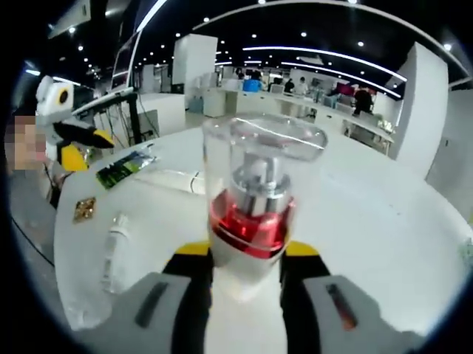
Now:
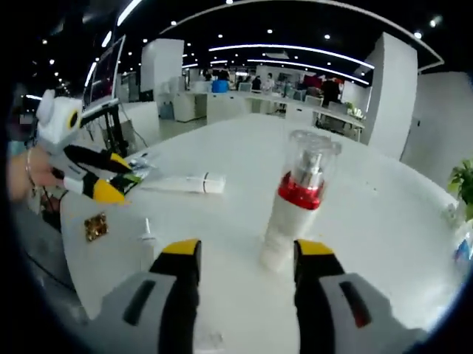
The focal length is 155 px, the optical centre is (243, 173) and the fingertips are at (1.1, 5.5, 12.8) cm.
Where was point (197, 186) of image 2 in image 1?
[185, 184]
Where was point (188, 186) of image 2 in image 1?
[178, 184]
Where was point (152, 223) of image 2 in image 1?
[130, 217]
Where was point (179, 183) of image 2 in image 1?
[173, 181]
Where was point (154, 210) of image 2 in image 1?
[139, 203]
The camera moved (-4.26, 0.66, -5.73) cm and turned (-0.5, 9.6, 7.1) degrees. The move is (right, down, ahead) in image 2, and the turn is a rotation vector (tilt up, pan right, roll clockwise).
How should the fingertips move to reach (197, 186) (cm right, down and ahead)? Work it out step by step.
In image 1: (185, 184)
Lens distortion: small
With the camera's turn undone = (185, 184) rotated by (0.5, -9.6, -7.1) degrees = (155, 193)
Disparity in x = 155 - 197 = -42 px
Pixels from centre = 155 - 243 = -88 px
Depth = (focal length × move right - pixels from centre × move ahead) / disparity = (155 × (-4.26) - (-88) × (-5.73)) / (-42) = (-660.3 - 504.24) / (-42) = -1164.54 / (-42) = 27.7 cm
Right of the camera ≈ -8.5 cm
Down from the camera ≈ 2.3 cm
From the fingertips = (right, down, depth) - fingertips = (-8.5, 2.3, 27.7) - (1.1, 5.5, 12.8) = (-9.6, -3.2, 14.9) cm
Between the fingers? no
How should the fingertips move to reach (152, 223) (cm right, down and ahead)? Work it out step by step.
In image 1: (130, 217)
Lens distortion: too large to triangulate
Depth by eye ≈ 21.8 cm
Right of the camera ≈ -15.2 cm
Down from the camera ≈ 8.4 cm
From the fingertips = (right, down, depth) - fingertips = (-15.2, 8.4, 21.8) - (1.1, 5.5, 12.8) = (-16.3, 2.9, 9.0) cm
Between the fingers? no
